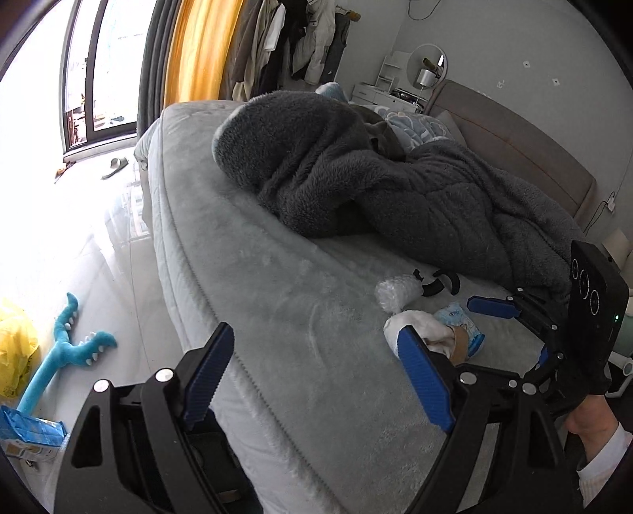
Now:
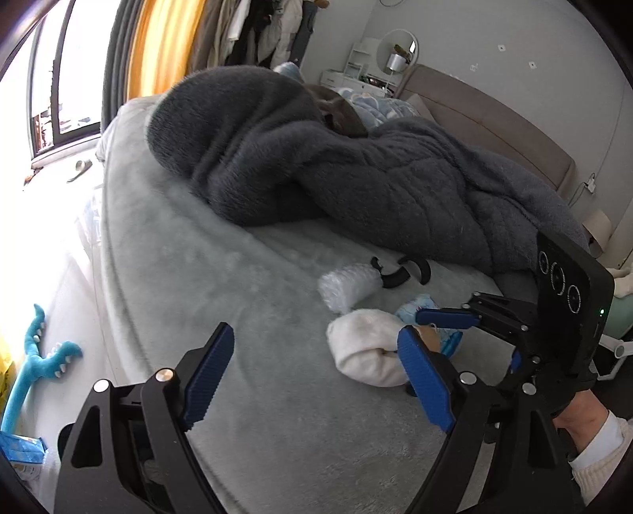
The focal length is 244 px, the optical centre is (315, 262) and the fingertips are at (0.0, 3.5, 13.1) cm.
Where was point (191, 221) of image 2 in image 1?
[262, 229]
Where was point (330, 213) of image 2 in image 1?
[381, 231]
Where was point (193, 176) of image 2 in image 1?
[262, 190]
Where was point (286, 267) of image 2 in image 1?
[347, 274]
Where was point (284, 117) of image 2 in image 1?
[345, 144]
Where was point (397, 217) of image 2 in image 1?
[435, 237]
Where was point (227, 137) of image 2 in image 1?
[297, 158]
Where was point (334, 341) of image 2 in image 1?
[390, 333]
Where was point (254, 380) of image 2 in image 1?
[329, 362]
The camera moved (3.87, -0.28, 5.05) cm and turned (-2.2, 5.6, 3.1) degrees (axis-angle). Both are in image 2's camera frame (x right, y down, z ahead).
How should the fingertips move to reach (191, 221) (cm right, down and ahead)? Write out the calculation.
Match in image 1: (262, 229)
Lens distortion: too large to triangulate
Depth ≈ 23.8 cm
Right of the camera ≈ -13.4 cm
Down from the camera ≈ -4.4 cm
From the fingertips = (right, down, depth) - fingertips = (-13.4, -4.4, 23.8) - (0.0, 3.5, 13.1) = (-13.4, -7.9, 10.7) cm
Would closing now pinch that exact spot? no
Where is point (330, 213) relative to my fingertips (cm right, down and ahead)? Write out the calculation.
Match in image 1: (381, 231)
Lens distortion: too large to triangulate
Depth ≈ 28.0 cm
Right of the camera ≈ 1.9 cm
Down from the camera ≈ -5.7 cm
From the fingertips = (right, down, depth) - fingertips = (1.9, -5.7, 28.0) - (0.0, 3.5, 13.1) = (1.9, -9.2, 14.9) cm
Would closing now pinch that exact spot? no
